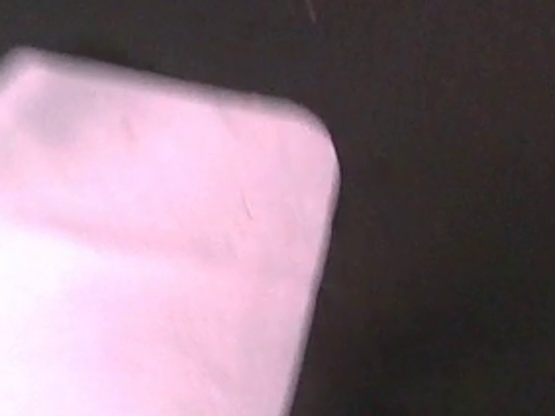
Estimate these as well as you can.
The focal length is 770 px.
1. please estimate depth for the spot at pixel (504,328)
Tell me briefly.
Depth: 125 mm.
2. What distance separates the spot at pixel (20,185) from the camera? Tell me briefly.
The camera is 144 mm from the spot at pixel (20,185).
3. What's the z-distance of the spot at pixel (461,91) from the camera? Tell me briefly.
Maybe 133 mm.
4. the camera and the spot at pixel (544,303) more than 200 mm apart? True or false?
False
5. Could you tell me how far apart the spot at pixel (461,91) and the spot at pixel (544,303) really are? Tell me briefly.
Somewhere around 39 mm.
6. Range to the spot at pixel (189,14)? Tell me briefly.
144 mm.
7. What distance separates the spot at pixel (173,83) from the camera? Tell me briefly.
Its depth is about 142 mm.
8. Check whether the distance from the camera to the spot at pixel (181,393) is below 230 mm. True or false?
True
